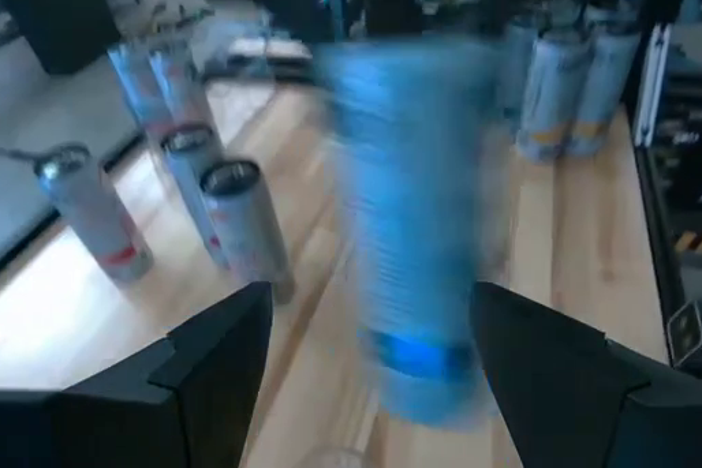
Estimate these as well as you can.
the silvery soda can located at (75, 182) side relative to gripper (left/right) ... left
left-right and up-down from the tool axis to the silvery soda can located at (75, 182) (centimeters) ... left 26.2, down 4.9
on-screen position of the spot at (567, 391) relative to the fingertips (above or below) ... below
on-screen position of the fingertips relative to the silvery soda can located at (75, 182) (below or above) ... below
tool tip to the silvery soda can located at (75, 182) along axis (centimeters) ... 31.3
